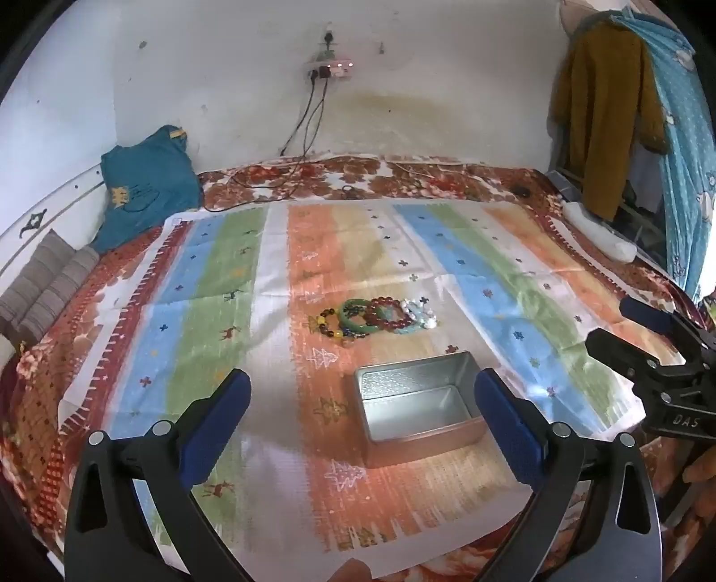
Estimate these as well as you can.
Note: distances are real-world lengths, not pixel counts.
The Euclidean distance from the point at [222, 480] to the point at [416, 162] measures 115.9 centimeters.
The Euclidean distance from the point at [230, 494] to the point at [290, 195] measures 82.2 centimeters.
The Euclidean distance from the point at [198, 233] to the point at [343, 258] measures 41.7 centimeters.
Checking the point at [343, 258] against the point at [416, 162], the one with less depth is the point at [343, 258].
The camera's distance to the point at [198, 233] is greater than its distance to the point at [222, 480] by 41.7 centimeters.
